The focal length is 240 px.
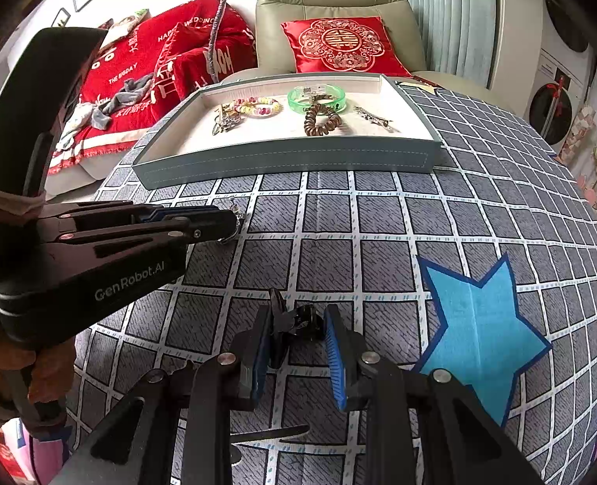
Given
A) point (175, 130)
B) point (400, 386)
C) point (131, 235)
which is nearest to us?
point (400, 386)

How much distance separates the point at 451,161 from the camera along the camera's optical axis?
0.203m

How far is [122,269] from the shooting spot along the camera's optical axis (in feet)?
0.225

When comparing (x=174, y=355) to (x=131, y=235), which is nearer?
(x=131, y=235)

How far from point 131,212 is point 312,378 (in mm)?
148

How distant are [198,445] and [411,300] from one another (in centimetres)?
12.8

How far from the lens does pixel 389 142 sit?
0.556 ft

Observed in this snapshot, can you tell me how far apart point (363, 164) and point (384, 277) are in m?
0.102

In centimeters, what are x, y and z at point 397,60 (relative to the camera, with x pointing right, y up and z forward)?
(36.6, 68.2, 64.6)

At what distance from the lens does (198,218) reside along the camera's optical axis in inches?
5.20

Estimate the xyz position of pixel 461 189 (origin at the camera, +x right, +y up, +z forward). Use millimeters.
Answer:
(146, 49, 178)

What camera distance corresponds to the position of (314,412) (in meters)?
0.098

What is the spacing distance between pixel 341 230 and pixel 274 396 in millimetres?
112

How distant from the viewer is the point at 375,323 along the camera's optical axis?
12.3 centimetres

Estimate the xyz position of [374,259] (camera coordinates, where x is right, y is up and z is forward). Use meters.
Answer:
(0.048, -0.011, 0.146)

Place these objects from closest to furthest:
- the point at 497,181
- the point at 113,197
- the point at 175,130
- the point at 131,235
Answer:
1. the point at 131,235
2. the point at 497,181
3. the point at 113,197
4. the point at 175,130

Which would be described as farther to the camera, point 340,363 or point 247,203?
point 247,203

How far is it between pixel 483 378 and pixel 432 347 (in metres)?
0.043

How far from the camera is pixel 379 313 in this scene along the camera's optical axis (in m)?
0.126

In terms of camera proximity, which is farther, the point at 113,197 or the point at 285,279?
the point at 113,197

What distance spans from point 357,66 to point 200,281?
2.745 feet

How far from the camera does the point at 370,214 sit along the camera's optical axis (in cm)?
16.8

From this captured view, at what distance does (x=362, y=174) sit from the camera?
195 mm
